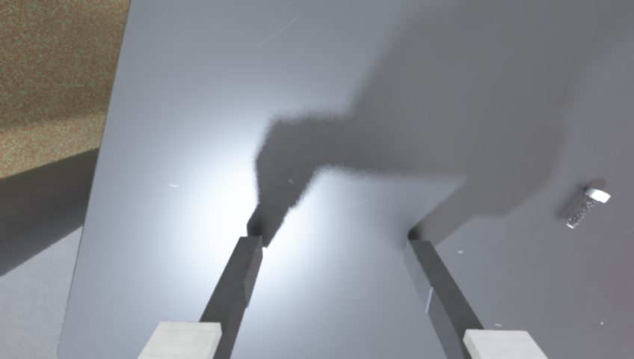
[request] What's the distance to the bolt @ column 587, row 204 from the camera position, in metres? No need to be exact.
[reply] Looks like 0.15 metres.
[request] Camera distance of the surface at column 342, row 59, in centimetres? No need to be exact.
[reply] Maybe 13 centimetres.
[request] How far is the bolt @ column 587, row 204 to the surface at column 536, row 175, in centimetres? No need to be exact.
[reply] ~3 centimetres
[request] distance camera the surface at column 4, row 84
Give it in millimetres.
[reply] The surface at column 4, row 84 sits about 345 millimetres away.
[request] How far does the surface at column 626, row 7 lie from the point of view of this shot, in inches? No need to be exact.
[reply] Somewhere near 5 inches.
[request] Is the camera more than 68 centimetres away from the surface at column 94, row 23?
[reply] No
